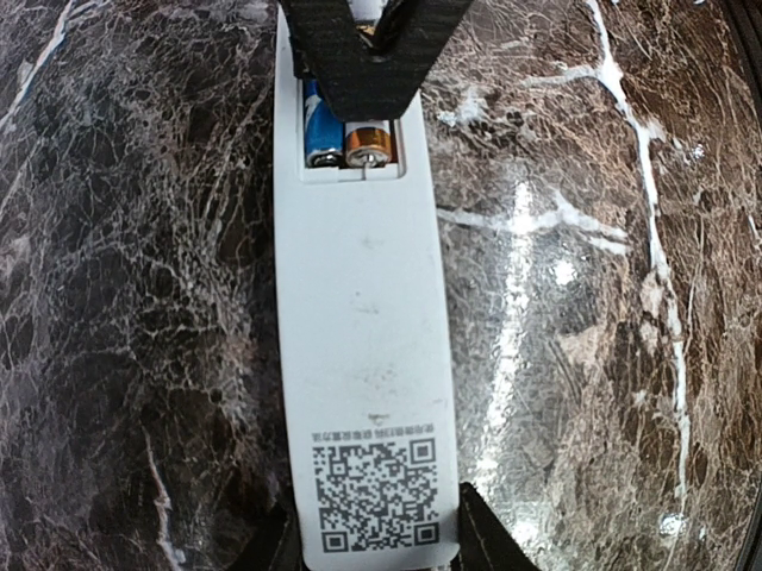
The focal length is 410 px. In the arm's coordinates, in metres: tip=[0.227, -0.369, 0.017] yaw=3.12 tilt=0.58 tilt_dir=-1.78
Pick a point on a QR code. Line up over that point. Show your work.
QR code: at (376, 488)
Going straight down, the gripper lands at: (380, 503)
Gap right in the picture ≈ -0.002 m
Gap up in the picture ≈ 0.011 m
Picture right, in the arm's axes = (cos(yaw), sin(yaw)) = (cos(3.12), sin(3.12)) = (-1.000, 0.022)
Picture up, in the arm's axes = (-sin(yaw), cos(yaw)) = (-0.022, -1.000)
Move = gap right · picture right + gap up · picture up = -0.002 · (-1.000, 0.022) + 0.011 · (-0.022, -1.000) = (0.002, -0.011) m
Goal = tip + move = (0.227, -0.369) + (0.002, -0.011) = (0.229, -0.380) m
Distance to move = √(0.002² + (-0.011)²) = 0.011 m
Lined up before moving (within 0.02 m)? 0.011 < 0.02, so yes
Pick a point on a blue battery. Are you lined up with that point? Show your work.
Blue battery: at (324, 130)
Going straight down, the gripper lands at: (380, 503)
Gap right in the picture ≈ -0.013 m
Gap up in the picture ≈ 0.089 m
Picture right, in the arm's axes = (cos(yaw), sin(yaw)) = (cos(3.12), sin(3.12)) = (-1.000, 0.022)
Picture up, in the arm's axes = (-sin(yaw), cos(yaw)) = (-0.022, -1.000)
Move = gap right · picture right + gap up · picture up = -0.013 · (-1.000, 0.022) + 0.089 · (-0.022, -1.000) = (0.011, -0.089) m
Goal = tip + move = (0.227, -0.369) + (0.011, -0.089) = (0.238, -0.458) m
Distance to move = √(0.011² + (-0.089)²) = 0.090 m
Lined up (within 0.02 m)? 0.090 ≥ 0.02, so no
